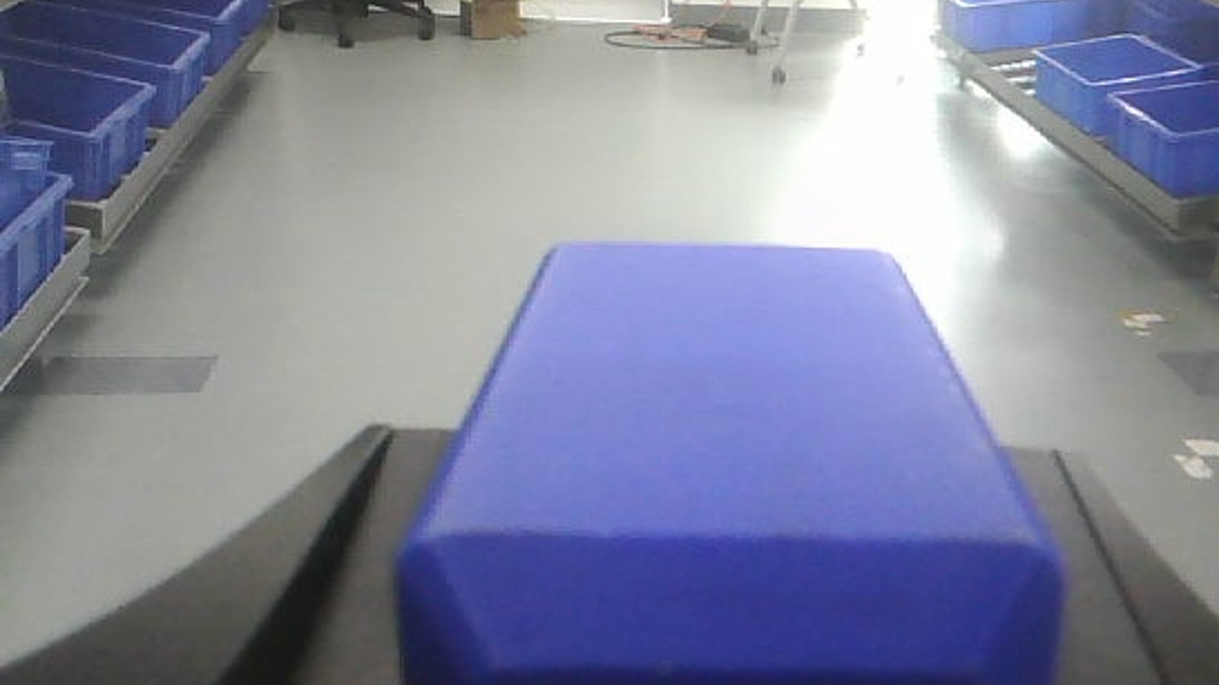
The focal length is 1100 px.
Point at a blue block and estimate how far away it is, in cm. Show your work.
Location: (726, 567)
Endpoints: (402, 551), (1054, 551)
Size in the image = 1054 - 402 = 652 px
Physical size: about 4.2 cm
Depth = focal length * physical size / size in the image = 1100 * 4.2 / 652 = 7.1 cm
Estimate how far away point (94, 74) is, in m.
2.35
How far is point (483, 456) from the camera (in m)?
0.08
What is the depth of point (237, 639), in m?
0.07
